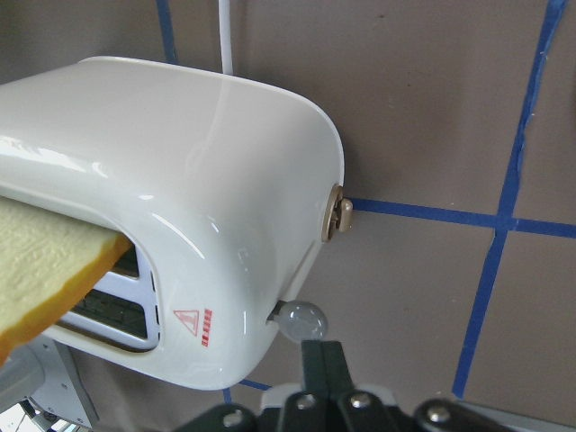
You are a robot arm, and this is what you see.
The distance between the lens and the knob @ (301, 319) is 7.6 in.
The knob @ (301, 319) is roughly 1.0 in across.
